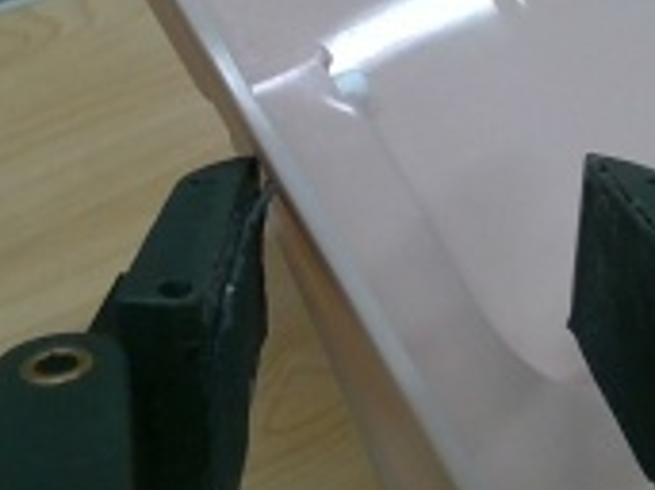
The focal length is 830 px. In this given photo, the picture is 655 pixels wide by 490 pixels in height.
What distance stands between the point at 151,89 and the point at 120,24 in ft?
0.12

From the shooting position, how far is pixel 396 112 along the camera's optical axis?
0.16 m

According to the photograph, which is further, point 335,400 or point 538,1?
point 335,400

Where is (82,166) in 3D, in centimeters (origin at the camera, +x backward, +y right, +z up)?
(-26.8, -7.9, 2.6)

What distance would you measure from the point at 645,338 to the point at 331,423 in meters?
0.15

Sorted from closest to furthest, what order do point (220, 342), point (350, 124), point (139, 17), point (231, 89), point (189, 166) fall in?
point (220, 342), point (231, 89), point (350, 124), point (189, 166), point (139, 17)

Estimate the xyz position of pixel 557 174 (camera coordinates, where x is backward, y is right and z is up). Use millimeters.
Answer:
(-163, 45, 14)

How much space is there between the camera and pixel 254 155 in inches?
4.18

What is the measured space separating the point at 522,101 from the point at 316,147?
46mm

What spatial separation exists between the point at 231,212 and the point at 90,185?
18.7cm

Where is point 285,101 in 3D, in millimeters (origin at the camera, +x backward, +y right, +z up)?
(-155, -8, 27)

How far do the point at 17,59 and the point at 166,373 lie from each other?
25.0 centimetres

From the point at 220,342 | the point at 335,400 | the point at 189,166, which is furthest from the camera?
the point at 189,166

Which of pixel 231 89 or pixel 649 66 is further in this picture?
pixel 649 66

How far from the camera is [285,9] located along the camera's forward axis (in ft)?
0.54

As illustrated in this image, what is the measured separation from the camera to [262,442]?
225 millimetres

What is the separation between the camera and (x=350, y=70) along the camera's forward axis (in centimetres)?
16.2

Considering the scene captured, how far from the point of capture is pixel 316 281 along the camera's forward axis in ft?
0.34

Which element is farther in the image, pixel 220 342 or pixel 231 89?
pixel 231 89

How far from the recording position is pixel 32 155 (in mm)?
268

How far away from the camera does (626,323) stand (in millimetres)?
90

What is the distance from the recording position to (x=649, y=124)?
0.559 feet
